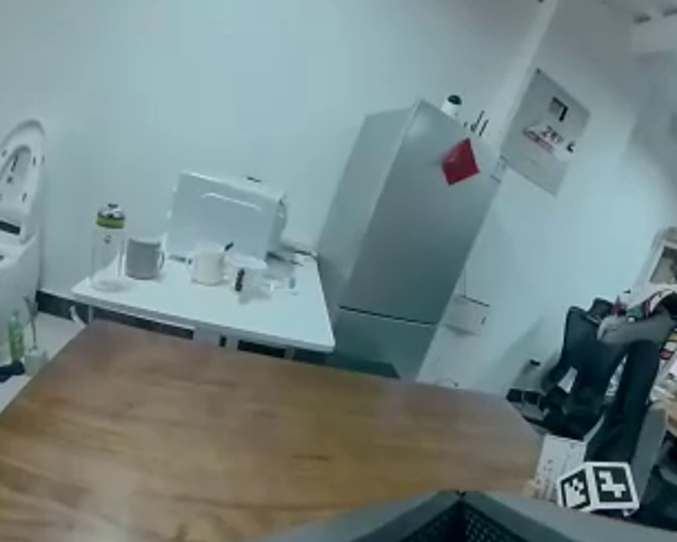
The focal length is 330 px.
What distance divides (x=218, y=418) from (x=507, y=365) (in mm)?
2117

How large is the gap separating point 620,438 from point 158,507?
1457 millimetres

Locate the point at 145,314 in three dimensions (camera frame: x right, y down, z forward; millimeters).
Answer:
(-425, 81, 736)

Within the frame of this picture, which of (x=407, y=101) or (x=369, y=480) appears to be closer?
(x=369, y=480)

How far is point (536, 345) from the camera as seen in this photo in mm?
2085

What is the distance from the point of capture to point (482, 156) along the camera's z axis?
1.318m

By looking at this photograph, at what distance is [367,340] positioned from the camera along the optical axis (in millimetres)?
1443

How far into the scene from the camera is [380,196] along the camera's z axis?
4.157ft

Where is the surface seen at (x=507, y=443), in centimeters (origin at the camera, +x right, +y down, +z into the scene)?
(35.6, 38.1, 60.8)

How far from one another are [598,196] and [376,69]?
1632 millimetres

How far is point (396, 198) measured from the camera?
50.46 inches

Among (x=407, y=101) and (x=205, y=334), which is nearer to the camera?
(x=205, y=334)

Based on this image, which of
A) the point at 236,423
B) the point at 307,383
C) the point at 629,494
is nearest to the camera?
the point at 629,494

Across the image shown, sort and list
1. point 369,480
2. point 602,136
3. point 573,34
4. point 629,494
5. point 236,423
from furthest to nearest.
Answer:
1. point 602,136
2. point 573,34
3. point 236,423
4. point 369,480
5. point 629,494

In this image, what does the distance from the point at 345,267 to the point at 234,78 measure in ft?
3.696

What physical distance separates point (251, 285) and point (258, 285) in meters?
0.021

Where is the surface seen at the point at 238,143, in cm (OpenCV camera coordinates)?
(-51.1, -63.3, 173.4)

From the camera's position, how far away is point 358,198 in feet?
4.745

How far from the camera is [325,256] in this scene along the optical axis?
5.480 ft

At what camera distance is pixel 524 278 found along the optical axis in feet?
6.295

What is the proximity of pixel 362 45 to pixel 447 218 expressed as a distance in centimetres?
106.3

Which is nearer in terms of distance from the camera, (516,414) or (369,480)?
(369,480)

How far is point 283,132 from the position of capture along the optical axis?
5.700ft
